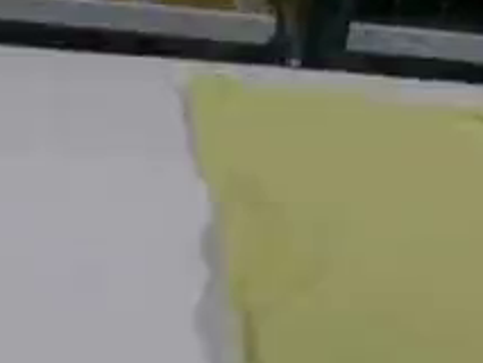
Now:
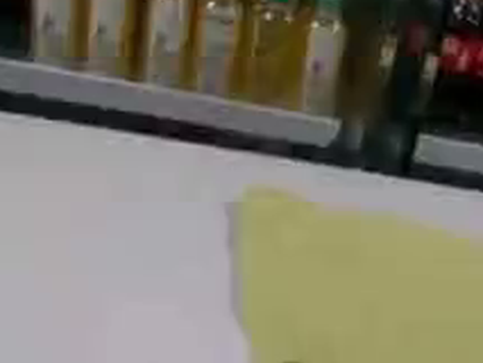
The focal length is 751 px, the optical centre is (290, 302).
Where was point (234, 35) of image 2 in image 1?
out of view
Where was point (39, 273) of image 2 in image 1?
out of view
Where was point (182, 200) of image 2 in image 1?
[72, 108]
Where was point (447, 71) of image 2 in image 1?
out of view
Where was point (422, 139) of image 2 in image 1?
[357, 28]
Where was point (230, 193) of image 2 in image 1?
[120, 98]
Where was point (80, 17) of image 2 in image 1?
out of view
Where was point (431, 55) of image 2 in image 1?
out of view
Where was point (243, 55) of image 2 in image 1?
out of view
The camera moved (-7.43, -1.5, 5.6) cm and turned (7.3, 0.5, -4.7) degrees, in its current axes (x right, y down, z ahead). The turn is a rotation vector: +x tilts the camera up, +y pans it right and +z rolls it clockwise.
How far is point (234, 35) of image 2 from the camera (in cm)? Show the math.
In image 1: out of view, so can't triangulate
Depth by eye ≈ 102.3 cm
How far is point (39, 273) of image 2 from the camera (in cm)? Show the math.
In image 1: out of view, so can't triangulate
Depth by eye ≈ 32.2 cm
